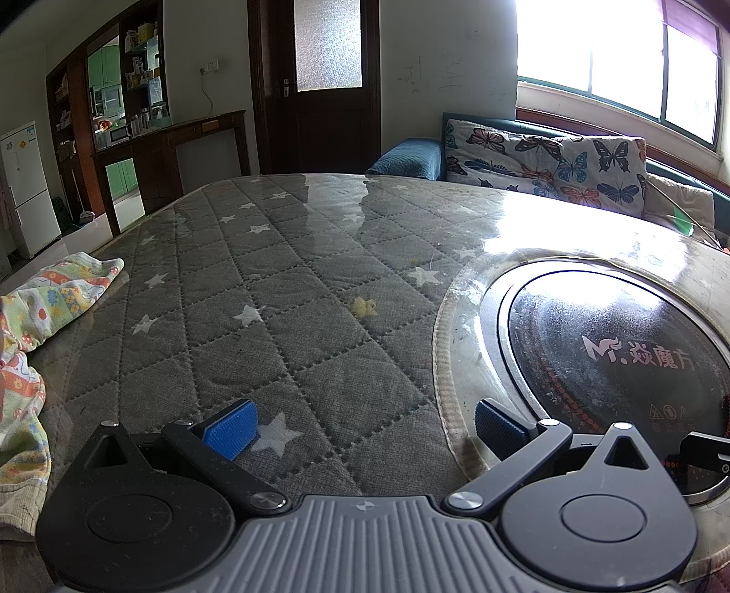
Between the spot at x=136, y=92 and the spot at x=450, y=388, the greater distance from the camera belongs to the spot at x=136, y=92.
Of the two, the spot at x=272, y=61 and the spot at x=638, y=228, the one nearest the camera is the spot at x=638, y=228.
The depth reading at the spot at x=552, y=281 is 26 centimetres.
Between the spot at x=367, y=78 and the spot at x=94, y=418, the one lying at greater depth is the spot at x=367, y=78.
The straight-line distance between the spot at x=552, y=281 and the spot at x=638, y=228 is 31 centimetres.
